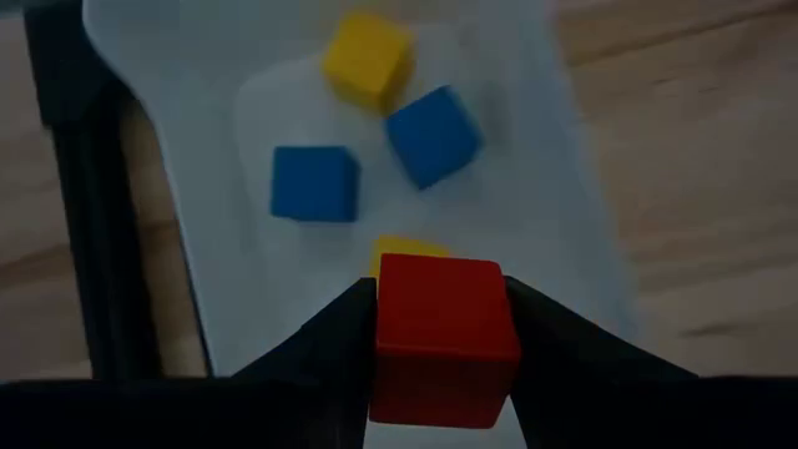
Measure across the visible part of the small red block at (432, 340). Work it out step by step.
Real span ≈ 3.0 cm
Edges: (377, 337), (520, 347)
Span in pixels = √((520 - 377)² + (347 - 337)²) = 143 px
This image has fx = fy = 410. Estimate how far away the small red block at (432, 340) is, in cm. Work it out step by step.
Depth = focal length · real span / span in pixels = 410 · 3.0 / 143 = 8.6 cm
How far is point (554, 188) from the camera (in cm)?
19.7
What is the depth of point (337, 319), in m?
0.078
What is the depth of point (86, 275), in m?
0.197
